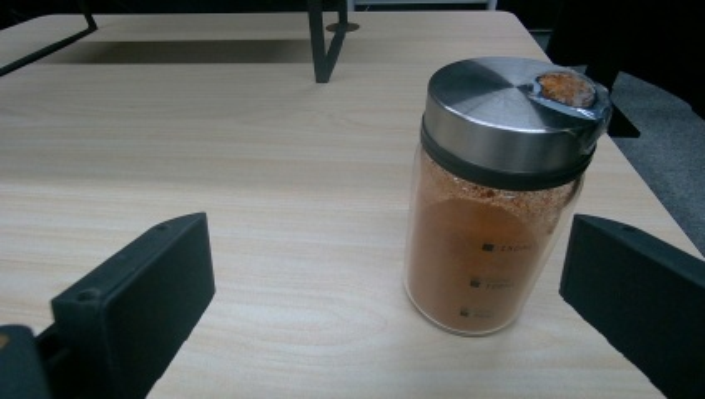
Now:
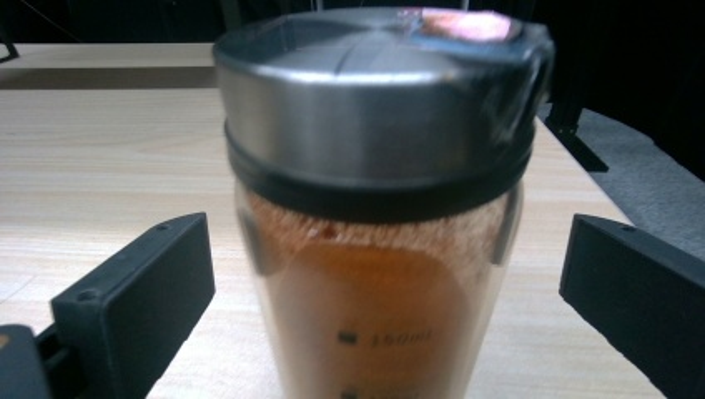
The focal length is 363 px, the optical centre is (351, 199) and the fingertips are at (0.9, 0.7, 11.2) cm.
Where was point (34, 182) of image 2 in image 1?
[169, 150]
